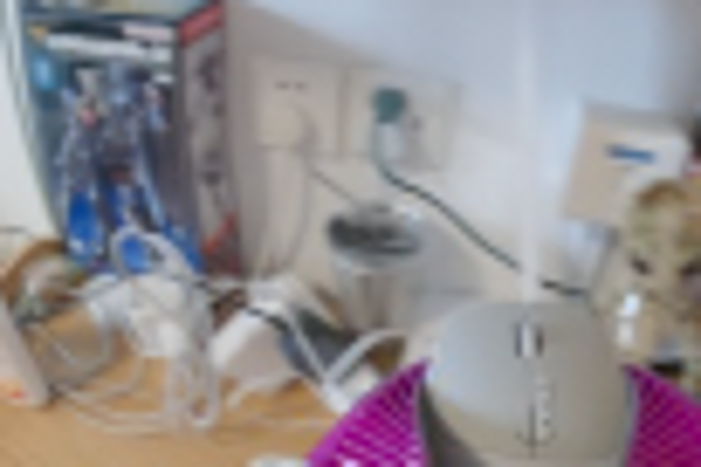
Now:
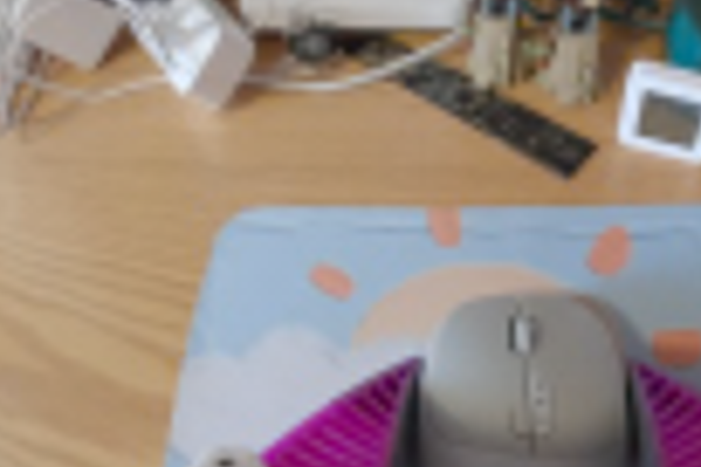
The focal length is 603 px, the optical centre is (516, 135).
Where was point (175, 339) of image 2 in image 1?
out of view
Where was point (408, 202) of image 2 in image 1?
out of view
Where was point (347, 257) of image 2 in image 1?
out of view
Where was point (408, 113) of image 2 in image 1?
out of view
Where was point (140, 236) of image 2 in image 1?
out of view
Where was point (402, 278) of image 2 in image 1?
out of view
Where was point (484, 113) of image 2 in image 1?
out of view
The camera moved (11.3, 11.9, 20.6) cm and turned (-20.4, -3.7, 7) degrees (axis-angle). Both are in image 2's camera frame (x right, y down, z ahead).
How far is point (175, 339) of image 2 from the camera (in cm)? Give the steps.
Same point in image 1: out of view, so can't triangulate
Depth ≈ 20.6 cm
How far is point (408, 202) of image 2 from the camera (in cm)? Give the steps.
Same point in image 1: out of view, so can't triangulate
Depth ≈ 25.8 cm
